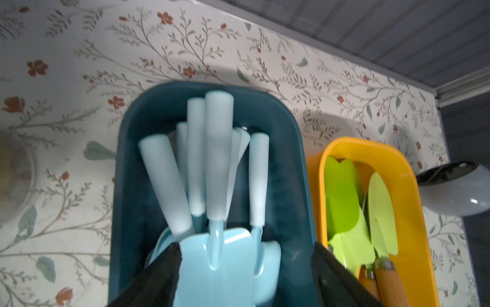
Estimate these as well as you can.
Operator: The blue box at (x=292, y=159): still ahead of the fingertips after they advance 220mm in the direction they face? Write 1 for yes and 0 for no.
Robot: 0
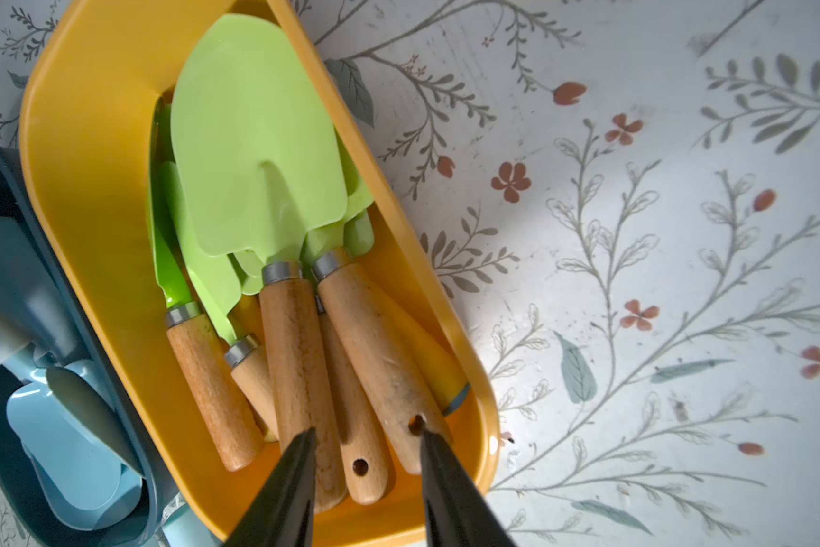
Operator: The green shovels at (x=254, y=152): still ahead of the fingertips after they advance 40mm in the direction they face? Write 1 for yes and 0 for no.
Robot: 1
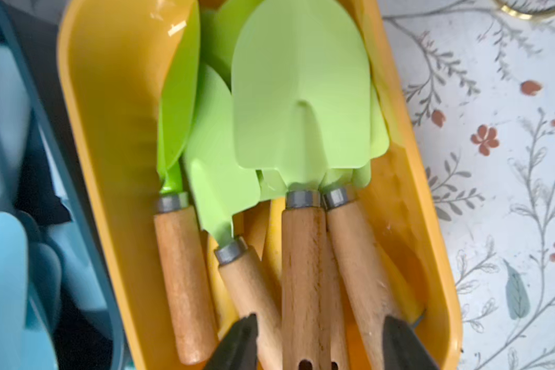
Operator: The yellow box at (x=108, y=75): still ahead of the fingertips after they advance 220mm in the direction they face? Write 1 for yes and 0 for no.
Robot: 0
